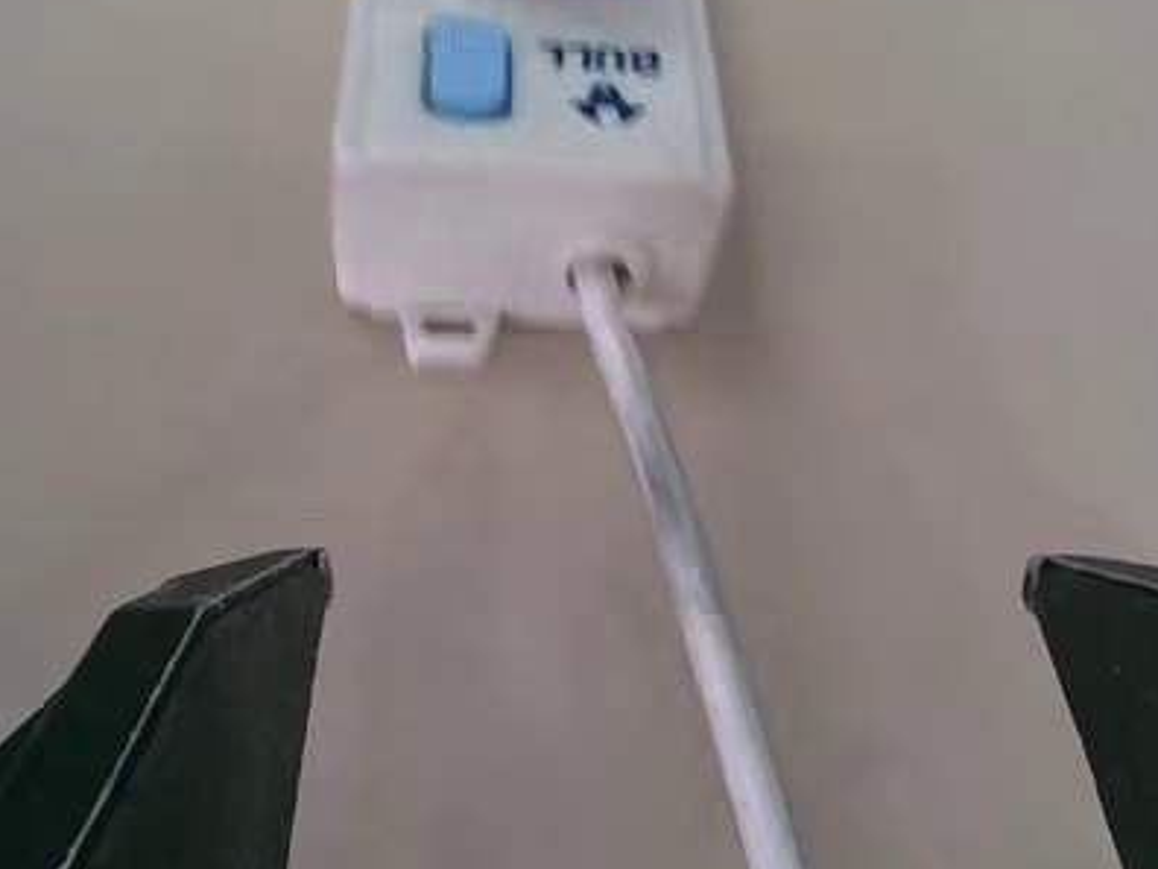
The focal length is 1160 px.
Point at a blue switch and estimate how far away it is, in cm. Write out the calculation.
Location: (466, 48)
Endpoints: (425, 68), (510, 68)
Apparent size = 510 - 425 = 85 px
Physical size ~ 1.2 cm
Depth = focal length * physical size / apparent size = 1160 * 1.2 / 85 = 16.4 cm
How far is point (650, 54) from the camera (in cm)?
18.0
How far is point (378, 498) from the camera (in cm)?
16.8
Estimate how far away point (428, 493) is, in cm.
17.0
